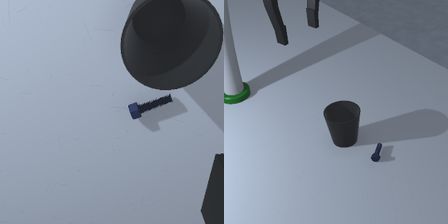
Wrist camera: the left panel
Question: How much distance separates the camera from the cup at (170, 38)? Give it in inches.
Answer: 16.4 in

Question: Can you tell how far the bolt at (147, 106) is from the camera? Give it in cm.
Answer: 44.4 cm

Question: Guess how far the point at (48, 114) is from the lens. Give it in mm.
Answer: 462 mm

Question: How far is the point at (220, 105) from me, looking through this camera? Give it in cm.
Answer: 46.3 cm

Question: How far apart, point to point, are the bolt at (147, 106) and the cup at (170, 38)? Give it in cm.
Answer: 8.1 cm

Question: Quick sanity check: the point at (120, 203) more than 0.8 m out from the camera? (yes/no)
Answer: no

